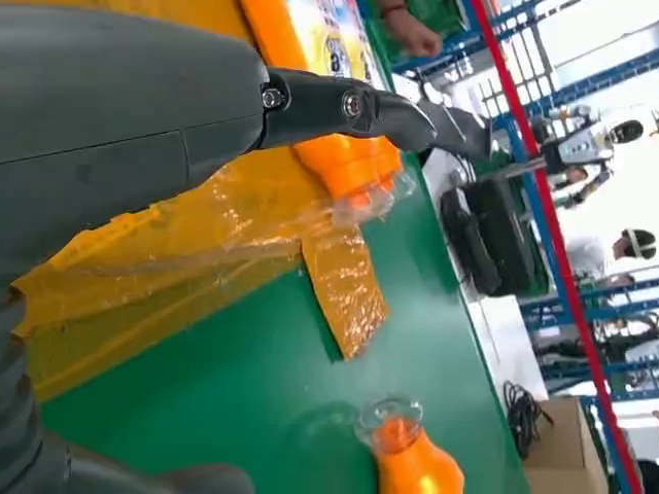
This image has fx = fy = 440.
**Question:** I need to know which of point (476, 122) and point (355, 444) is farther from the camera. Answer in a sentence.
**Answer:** From the camera's viewpoint, the farther of point (476, 122) and point (355, 444) is point (476, 122).

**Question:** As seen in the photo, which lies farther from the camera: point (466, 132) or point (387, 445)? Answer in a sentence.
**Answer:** Measured from the camera, the farther of point (466, 132) and point (387, 445) is point (466, 132).

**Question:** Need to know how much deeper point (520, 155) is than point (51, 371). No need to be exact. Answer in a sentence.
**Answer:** The difference in camera distance, point (520, 155) minus point (51, 371), is 2025 mm.

